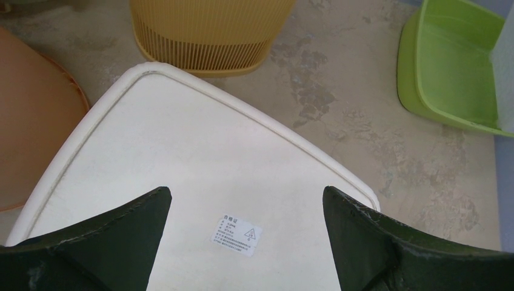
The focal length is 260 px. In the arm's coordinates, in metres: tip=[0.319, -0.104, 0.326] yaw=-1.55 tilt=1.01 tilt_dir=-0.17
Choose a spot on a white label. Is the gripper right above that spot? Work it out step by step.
White label: at (236, 236)
Going straight down, the gripper lands at: (216, 188)
Error right in the image: about 0.022 m
Error up in the image: about -0.048 m
Image right, in the arm's axes = (cos(yaw), sin(yaw)) = (cos(-1.55), sin(-1.55)) = (0.021, -1.000)
Image up, in the arm's axes = (-sin(yaw), cos(yaw)) = (1.000, 0.021)
Move = error right * image right + error up * image up = 0.022 * (0.021, -1.000) + (-0.048) * (1.000, 0.021) = (-0.048, -0.023) m
Goal = tip + move = (0.319, -0.104) + (-0.048, -0.023) = (0.271, -0.127) m
Distance to move = sqrt((-0.048)^2 + (-0.023)^2) = 0.053 m
Lined up (within 0.02 m)? 0.053 >= 0.02, so no
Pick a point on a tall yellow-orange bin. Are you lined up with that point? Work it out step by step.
Tall yellow-orange bin: at (209, 36)
Going straight down, the gripper lands at: (216, 188)
Error right in the image: about -0.007 m
Error up in the image: about 0.199 m
Image right, in the arm's axes = (cos(yaw), sin(yaw)) = (cos(-1.55), sin(-1.55)) = (0.021, -1.000)
Image up, in the arm's axes = (-sin(yaw), cos(yaw)) = (1.000, 0.021)
Move = error right * image right + error up * image up = -0.007 * (0.021, -1.000) + 0.199 * (1.000, 0.021) = (0.199, 0.011) m
Goal = tip + move = (0.319, -0.104) + (0.199, 0.011) = (0.518, -0.093) m
Distance to move = sqrt(0.199^2 + 0.011^2) = 0.199 m
Lined up (within 0.02 m)? 0.199 >= 0.02, so no
